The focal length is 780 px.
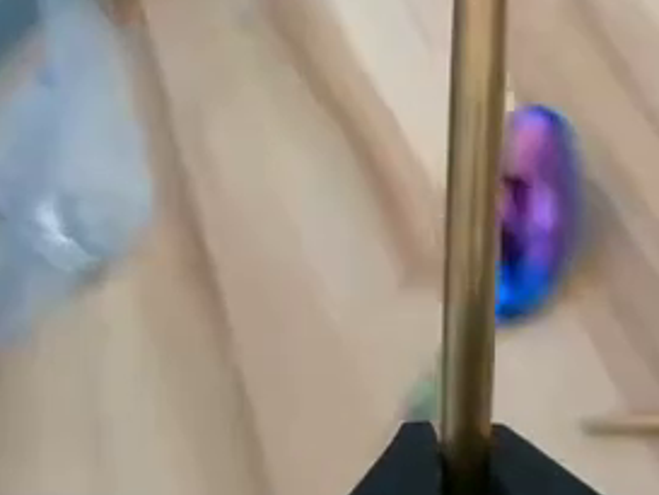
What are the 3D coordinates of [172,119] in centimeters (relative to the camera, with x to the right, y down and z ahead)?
(-7.4, -6.0, 39.1)

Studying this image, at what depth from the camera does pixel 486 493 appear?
3.61 inches

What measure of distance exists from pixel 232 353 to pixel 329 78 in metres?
0.125

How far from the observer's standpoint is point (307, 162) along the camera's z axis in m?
0.324

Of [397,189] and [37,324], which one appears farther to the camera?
[37,324]

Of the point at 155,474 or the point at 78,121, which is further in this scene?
the point at 78,121

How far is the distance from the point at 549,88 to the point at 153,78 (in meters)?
0.221

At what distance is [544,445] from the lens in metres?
0.215

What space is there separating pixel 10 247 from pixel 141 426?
0.096m

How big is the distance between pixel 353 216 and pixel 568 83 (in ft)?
0.295

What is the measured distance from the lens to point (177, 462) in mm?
288

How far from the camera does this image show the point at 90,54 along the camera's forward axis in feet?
1.335

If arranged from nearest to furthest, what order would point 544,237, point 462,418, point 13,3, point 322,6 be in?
point 462,418 → point 544,237 → point 322,6 → point 13,3

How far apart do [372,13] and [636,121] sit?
13.9 cm

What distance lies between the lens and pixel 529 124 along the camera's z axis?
0.755 feet

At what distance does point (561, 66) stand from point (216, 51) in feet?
0.608

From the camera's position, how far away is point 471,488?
9.1 cm

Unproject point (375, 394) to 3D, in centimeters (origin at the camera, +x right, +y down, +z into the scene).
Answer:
(1.6, 4.9, 25.4)

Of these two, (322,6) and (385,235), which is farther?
(322,6)

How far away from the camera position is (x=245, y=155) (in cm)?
34.8

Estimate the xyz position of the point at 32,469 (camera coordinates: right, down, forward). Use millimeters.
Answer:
(-123, 93, 330)

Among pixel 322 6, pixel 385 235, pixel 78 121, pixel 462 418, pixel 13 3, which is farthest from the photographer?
pixel 13 3

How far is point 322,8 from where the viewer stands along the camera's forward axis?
36.6 cm
